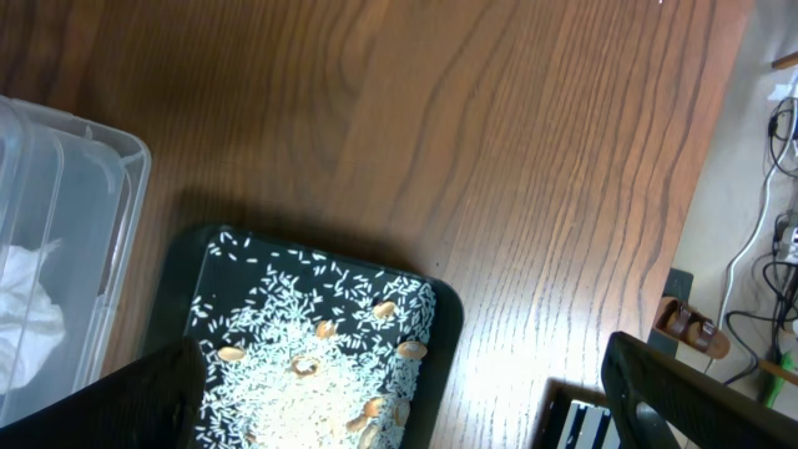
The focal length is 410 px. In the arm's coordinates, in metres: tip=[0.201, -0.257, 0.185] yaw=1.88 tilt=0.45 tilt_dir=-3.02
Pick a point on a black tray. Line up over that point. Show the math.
Black tray: at (429, 306)
Where the gripper would land: (371, 273)
Gap right in the picture ≈ 0.043 m
Gap up in the picture ≈ -0.024 m
Picture right, in the arm's axes = (cos(yaw), sin(yaw)) = (cos(1.88), sin(1.88)) = (-0.304, 0.953)
Picture up, in the arm's axes = (-sin(yaw), cos(yaw)) = (-0.953, -0.304)
Move = gap right × picture right + gap up × picture up = 0.043 × (-0.304, 0.953) + (-0.024) × (-0.953, -0.304) = (0.010, 0.048) m
Target = tip + move = (0.201, -0.257) + (0.010, 0.048) = (0.211, -0.209) m
Distance to move = √(0.010² + 0.048²) = 0.049 m
Already lined up (within 0.02 m)? 0.049 ≥ 0.02, so no
